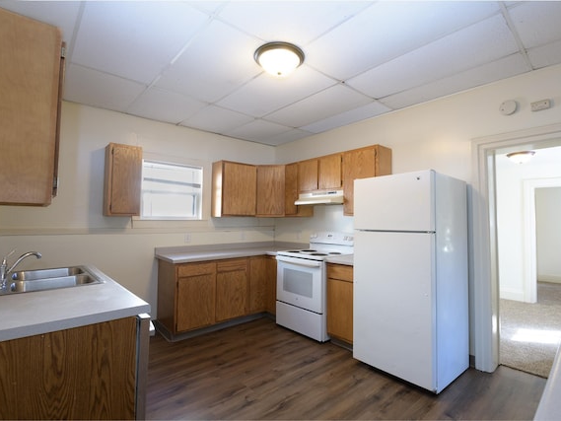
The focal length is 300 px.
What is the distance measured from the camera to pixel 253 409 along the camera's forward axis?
2.03 metres

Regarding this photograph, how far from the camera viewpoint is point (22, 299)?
1.58m

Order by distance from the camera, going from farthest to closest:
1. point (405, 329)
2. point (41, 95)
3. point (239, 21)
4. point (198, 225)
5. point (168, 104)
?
point (198, 225) → point (168, 104) → point (405, 329) → point (239, 21) → point (41, 95)

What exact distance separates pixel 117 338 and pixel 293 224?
3176 millimetres

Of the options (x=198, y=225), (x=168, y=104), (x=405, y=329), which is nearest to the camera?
(x=405, y=329)

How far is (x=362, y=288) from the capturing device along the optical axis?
2.61 meters

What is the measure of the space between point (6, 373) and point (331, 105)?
3.02 metres

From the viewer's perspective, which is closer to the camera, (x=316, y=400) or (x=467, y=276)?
(x=316, y=400)

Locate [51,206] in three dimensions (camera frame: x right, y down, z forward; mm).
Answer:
(-2260, -39, 3056)

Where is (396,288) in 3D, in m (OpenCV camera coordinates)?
(0.94, 0.63, 2.35)

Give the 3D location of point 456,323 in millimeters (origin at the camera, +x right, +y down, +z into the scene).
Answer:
(1454, 932, 2378)

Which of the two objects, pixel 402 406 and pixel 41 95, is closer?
pixel 41 95

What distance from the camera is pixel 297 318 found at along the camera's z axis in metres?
3.35

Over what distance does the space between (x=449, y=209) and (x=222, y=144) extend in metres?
3.03

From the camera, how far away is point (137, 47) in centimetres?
213

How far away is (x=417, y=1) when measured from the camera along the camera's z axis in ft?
5.25

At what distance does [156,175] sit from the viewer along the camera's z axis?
375 cm

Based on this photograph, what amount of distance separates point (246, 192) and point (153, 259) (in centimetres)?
142

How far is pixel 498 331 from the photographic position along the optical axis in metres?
2.56

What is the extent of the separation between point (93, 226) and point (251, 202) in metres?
1.84

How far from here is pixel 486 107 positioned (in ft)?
8.27

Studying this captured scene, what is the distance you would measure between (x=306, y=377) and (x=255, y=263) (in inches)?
63.7

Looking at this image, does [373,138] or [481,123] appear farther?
[373,138]
